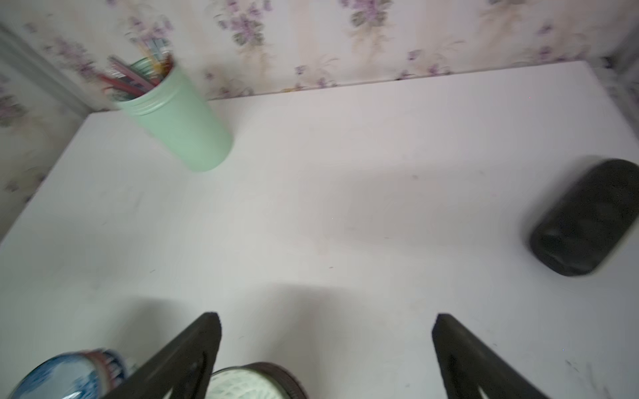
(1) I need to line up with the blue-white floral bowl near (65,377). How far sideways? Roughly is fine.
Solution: Looks like 28 cm to the left.
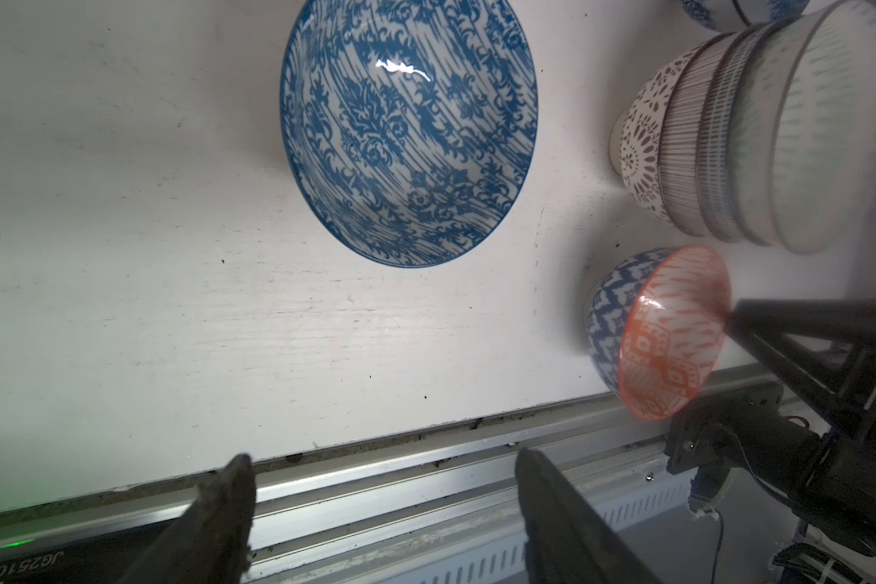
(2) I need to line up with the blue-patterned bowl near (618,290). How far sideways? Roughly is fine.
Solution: Looks like 15 cm to the right.
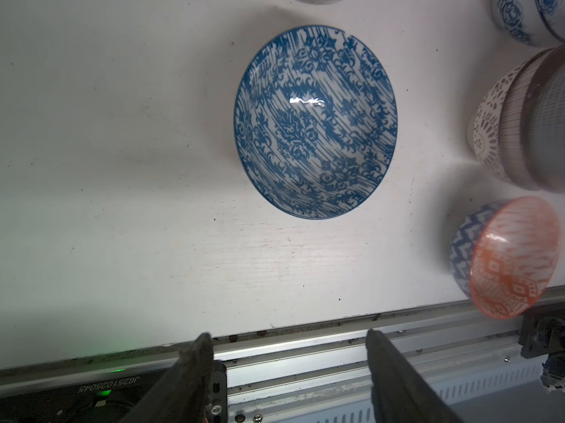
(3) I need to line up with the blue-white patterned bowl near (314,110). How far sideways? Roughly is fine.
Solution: Looks like 2 cm to the right.
